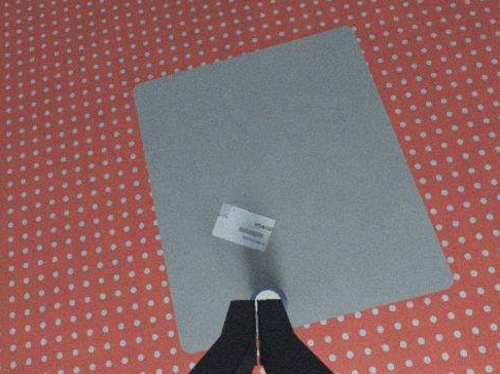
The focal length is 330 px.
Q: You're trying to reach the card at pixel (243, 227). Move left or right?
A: The answer is left.
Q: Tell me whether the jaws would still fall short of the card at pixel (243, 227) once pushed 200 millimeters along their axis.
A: yes
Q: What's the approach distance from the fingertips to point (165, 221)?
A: 38.3 centimeters more.
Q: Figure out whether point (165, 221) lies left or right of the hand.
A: My answer: left.
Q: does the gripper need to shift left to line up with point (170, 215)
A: yes
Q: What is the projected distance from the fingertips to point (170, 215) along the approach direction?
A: That'd be 38.6 centimeters.
